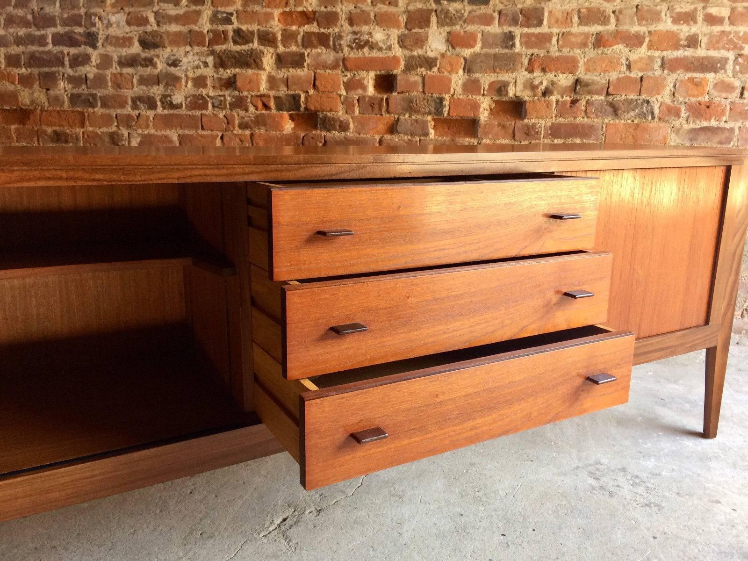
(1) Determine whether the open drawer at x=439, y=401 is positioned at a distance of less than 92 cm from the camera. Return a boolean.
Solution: false
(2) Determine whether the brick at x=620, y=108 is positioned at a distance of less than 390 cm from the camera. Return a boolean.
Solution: true
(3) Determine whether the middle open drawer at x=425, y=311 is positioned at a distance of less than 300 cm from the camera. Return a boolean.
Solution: true
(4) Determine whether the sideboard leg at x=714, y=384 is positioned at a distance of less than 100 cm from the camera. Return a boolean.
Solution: false
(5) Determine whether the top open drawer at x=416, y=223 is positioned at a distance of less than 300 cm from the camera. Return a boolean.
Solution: true
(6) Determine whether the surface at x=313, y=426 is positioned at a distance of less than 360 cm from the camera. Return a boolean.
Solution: true
